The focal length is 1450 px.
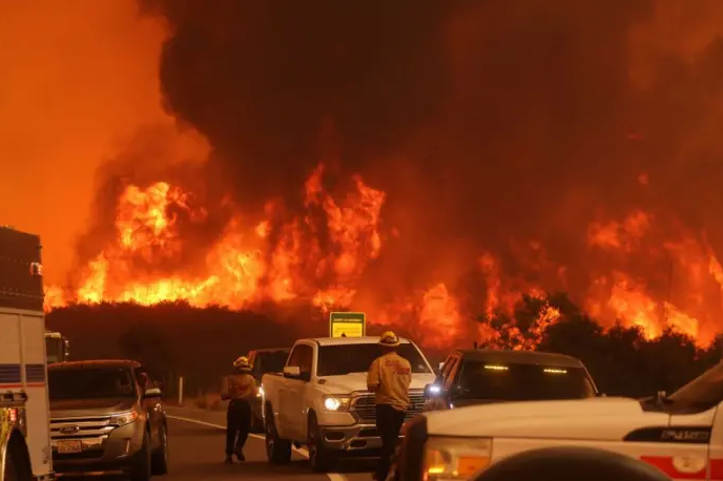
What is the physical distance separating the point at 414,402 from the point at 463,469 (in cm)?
1491

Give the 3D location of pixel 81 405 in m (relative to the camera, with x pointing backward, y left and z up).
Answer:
(-19.31, 3.73, -2.20)

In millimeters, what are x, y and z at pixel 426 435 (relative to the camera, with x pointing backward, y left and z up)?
(-6672, -297, -897)

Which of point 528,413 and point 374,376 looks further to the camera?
point 374,376

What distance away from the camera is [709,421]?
6.18m

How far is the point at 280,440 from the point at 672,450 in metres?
16.4

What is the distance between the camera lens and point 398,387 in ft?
61.3

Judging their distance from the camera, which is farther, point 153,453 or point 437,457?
point 153,453

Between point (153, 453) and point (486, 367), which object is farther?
point (153, 453)

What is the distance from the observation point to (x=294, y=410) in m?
21.6

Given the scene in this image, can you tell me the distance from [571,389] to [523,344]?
3598 centimetres

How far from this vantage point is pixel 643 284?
76315 mm

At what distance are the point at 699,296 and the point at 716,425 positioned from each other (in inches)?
2774

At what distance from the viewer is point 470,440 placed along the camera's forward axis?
21.4 ft

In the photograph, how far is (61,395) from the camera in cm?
2020

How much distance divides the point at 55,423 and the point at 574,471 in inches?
543

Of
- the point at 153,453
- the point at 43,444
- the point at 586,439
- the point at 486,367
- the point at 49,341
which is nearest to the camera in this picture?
the point at 586,439

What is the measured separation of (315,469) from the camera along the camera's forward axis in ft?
66.8

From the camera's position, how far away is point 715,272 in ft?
248

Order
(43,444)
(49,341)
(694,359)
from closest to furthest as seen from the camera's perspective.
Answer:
1. (43,444)
2. (49,341)
3. (694,359)

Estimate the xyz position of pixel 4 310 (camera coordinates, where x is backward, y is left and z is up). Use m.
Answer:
(-12.74, 3.13, -0.61)

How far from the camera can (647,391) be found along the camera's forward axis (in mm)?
44187

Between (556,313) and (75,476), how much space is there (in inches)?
1310
